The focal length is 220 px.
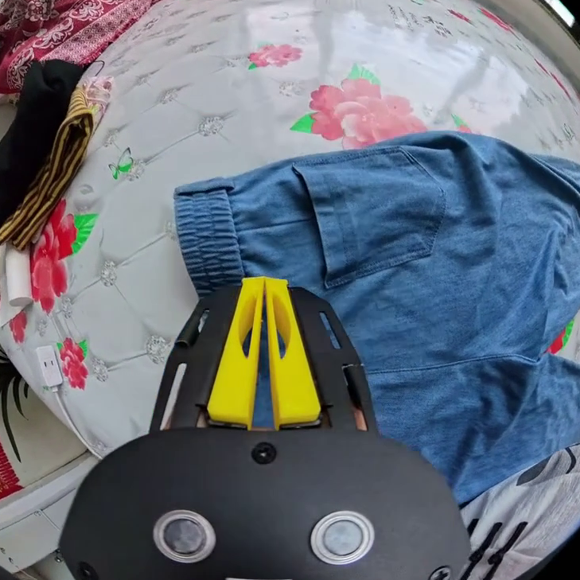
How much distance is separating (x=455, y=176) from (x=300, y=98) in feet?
0.61

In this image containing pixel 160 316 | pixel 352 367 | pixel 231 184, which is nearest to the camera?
pixel 352 367

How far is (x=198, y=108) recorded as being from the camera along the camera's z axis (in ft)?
0.65

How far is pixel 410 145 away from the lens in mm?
172

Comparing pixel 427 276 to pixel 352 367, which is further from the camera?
pixel 427 276

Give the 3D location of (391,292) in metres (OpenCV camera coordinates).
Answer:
(0.087, 0.003, 0.179)

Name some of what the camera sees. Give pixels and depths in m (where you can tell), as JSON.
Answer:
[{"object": "flowered mattress", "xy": [298, 10]}, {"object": "blue pants", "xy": [441, 266], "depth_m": 0.177}]

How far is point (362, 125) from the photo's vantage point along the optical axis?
0.619ft

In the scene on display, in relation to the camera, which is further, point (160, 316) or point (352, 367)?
point (160, 316)

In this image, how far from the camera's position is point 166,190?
198mm

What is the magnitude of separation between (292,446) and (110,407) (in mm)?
286

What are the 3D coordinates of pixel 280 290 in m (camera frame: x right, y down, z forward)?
(-0.005, 0.000, 0.114)

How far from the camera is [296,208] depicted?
0.17 metres

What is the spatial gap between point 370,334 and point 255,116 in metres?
0.25

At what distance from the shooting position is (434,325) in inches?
6.89

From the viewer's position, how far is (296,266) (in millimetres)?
173

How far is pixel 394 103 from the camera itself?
18.6 centimetres

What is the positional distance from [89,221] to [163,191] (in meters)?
0.12
